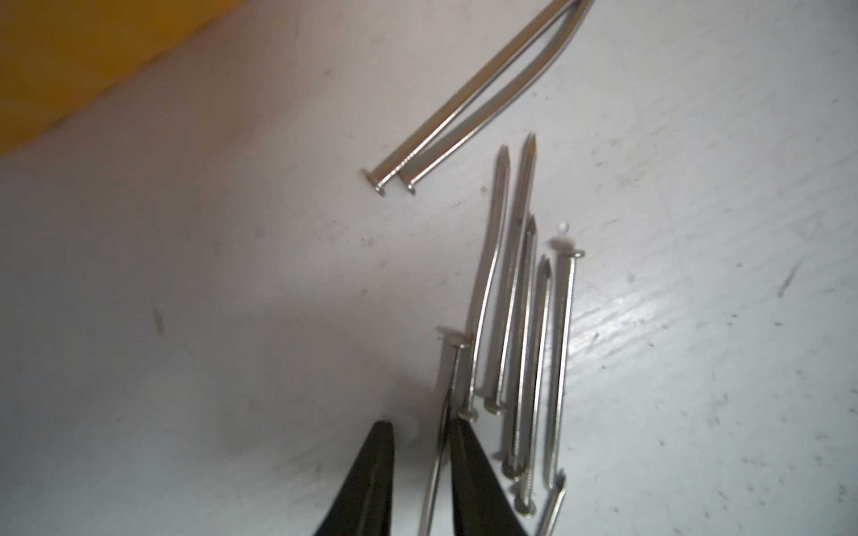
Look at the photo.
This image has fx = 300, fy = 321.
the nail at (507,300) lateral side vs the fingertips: Right.
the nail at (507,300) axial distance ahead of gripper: 0.009 m.
